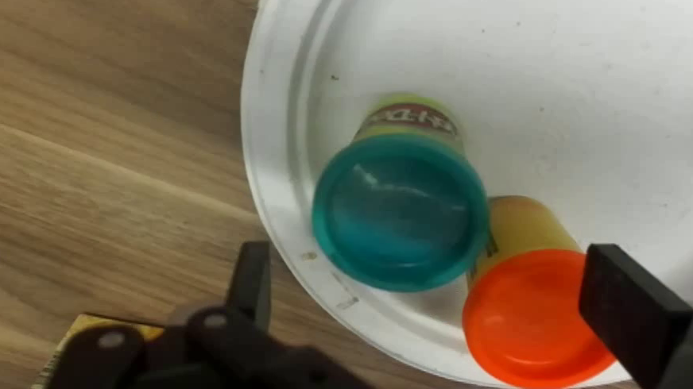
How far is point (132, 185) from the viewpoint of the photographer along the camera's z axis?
0.755 feet

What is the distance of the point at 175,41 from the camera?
0.665ft

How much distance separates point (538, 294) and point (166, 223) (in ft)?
0.478

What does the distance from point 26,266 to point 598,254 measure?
8.97 inches

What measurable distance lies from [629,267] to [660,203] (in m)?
0.093

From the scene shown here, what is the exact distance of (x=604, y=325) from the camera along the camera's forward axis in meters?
0.152

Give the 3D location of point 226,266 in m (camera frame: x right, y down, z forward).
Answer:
(-0.051, 0.031, 0.247)

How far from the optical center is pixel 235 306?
0.404 ft

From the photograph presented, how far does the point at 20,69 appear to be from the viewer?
209 millimetres

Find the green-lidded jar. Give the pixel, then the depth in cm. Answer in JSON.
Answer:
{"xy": [400, 212], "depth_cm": 16.6}

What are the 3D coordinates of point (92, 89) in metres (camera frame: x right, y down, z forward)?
(-0.094, -0.039, 0.212)

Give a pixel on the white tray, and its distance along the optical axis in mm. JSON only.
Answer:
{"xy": [610, 75], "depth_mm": 202}

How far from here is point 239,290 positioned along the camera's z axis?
0.129m

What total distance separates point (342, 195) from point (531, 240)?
6.3 cm

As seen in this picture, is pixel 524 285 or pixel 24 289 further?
pixel 24 289

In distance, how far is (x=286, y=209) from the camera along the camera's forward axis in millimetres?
210

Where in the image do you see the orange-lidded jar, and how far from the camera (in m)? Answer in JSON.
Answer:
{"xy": [531, 319], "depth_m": 0.183}

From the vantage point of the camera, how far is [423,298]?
0.787ft

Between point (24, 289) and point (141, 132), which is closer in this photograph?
point (141, 132)
